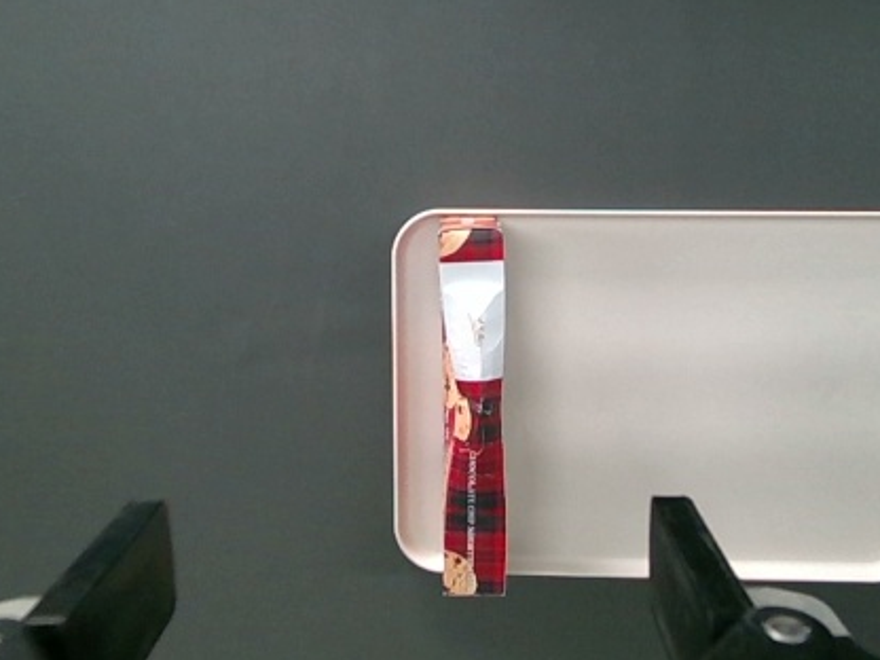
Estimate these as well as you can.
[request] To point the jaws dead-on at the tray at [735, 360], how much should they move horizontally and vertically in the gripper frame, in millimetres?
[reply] right: 198 millimetres, down: 94 millimetres
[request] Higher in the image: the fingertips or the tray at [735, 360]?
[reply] the tray at [735, 360]
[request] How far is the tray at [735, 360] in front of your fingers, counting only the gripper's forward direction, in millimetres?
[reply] 381 millimetres
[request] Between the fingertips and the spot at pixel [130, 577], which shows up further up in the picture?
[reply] the fingertips
